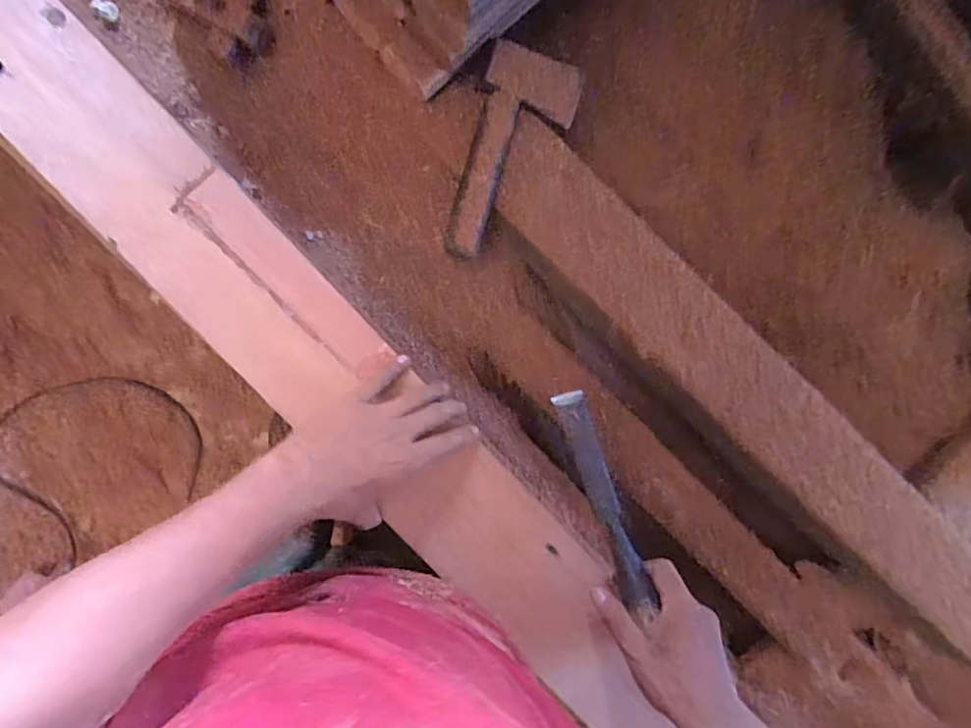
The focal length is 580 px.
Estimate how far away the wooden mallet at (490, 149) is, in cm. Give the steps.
Opposite edges: (535, 51), (467, 258)
Physical size ≈ 23.9 cm
Apparent size = √((535 - 467)² + (258 - 51)²) = 218 px
Depth = focal length × physical size / apparent size = 580 × 23.9 / 218 = 63.6 cm
